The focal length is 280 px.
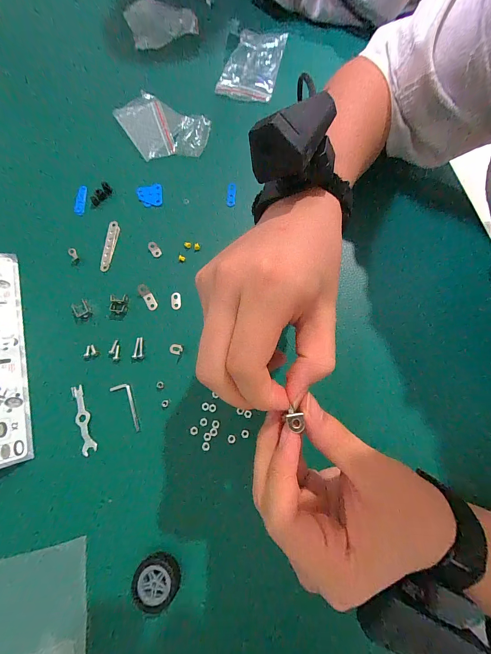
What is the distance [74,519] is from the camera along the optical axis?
0.275 metres

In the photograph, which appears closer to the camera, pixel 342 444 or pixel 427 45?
pixel 342 444

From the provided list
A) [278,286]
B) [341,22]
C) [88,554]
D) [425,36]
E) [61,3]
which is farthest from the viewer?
[61,3]

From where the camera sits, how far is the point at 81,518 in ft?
0.902

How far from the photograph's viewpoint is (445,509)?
17.5cm

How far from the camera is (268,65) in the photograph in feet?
1.249

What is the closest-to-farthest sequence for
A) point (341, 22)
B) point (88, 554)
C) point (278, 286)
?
point (278, 286) → point (88, 554) → point (341, 22)

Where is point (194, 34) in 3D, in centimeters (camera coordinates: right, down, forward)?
(-7.2, -42.6, 38.8)

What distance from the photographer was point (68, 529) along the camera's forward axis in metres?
0.273

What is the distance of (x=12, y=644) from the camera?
0.256 metres

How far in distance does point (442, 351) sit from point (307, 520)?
0.883 feet

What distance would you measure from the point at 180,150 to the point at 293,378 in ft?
1.138

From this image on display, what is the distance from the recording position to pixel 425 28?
0.696 ft

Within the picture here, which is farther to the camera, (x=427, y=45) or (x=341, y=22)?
(x=341, y=22)

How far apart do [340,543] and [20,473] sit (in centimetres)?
30.0

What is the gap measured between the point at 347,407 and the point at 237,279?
26.7 cm

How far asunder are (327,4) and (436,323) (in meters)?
0.499

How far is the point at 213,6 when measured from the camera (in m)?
0.412

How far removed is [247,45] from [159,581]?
64.0 cm

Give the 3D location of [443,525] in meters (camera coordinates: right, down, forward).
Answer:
(0.120, 0.117, 0.167)

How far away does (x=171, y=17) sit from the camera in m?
0.385

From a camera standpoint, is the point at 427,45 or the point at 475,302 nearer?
the point at 427,45

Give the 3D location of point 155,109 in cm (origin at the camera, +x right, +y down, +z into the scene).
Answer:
(-11.9, -29.5, 37.0)
